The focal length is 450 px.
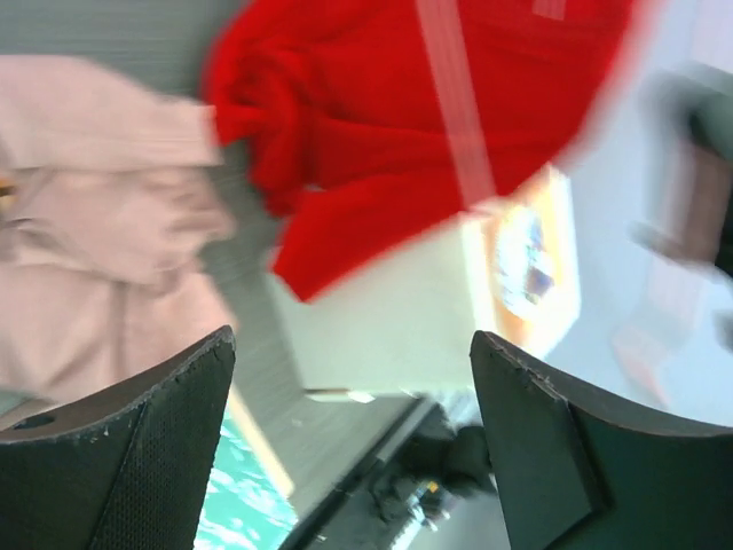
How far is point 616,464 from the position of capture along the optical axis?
66 millimetres

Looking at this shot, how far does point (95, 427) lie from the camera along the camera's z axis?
6.9 cm

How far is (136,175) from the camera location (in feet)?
1.272

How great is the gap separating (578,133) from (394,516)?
1.735 ft

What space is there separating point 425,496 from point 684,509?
2.252 feet

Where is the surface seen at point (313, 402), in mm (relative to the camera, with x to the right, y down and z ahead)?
(-67, 155, 555)

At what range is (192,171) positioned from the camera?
450mm

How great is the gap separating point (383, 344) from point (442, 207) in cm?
15.6

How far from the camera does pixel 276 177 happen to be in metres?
0.532

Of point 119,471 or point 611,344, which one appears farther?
point 611,344

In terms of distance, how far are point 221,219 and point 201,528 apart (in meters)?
0.300

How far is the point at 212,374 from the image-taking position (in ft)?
0.403

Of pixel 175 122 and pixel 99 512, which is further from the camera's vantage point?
pixel 175 122

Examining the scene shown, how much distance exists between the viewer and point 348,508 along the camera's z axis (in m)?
0.565

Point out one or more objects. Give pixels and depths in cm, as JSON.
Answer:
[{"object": "t-shirt", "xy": [93, 229], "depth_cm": 34.9}]

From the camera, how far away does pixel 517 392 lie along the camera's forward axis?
105 mm

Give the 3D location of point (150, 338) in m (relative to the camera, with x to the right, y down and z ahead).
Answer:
(-0.182, 0.051, 0.375)

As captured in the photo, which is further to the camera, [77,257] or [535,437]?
[77,257]
